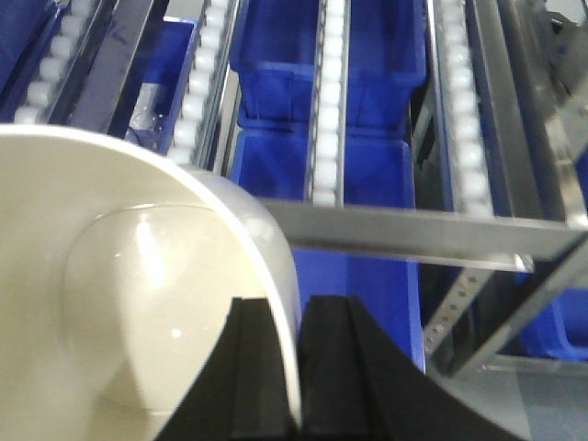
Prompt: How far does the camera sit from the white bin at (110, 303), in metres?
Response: 0.169 m

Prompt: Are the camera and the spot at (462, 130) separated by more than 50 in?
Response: nope

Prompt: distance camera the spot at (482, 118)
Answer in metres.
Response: 0.517 m

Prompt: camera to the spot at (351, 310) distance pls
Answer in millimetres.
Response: 104 mm

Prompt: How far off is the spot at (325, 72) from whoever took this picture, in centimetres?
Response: 52.7 cm

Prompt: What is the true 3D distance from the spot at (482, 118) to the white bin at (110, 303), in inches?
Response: 18.4 in

